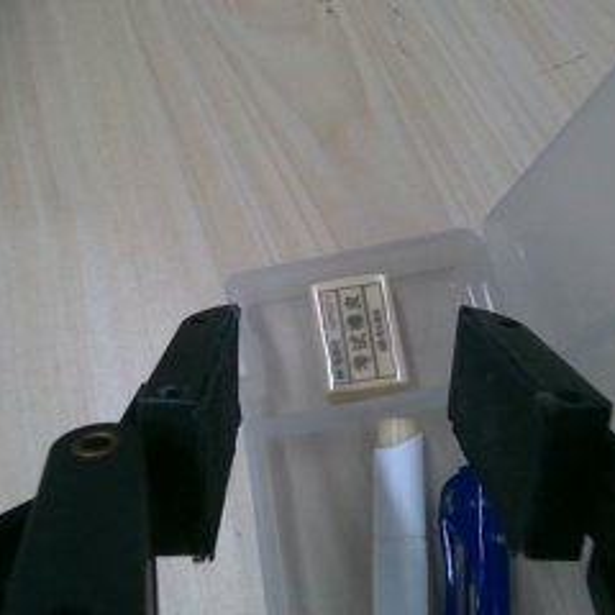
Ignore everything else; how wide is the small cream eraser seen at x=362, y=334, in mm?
19
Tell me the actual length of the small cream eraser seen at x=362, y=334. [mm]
32
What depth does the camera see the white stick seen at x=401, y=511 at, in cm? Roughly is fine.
13
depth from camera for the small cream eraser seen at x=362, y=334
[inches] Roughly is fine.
6
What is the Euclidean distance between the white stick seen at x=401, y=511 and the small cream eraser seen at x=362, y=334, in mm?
46
